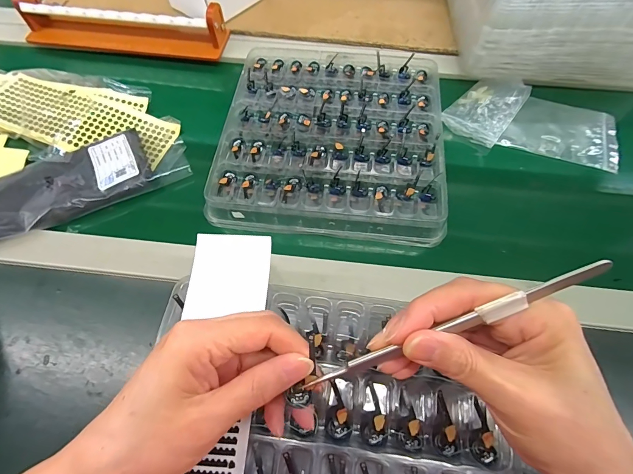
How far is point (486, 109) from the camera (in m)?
0.45
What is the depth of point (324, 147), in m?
0.40
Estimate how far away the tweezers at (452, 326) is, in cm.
16.7
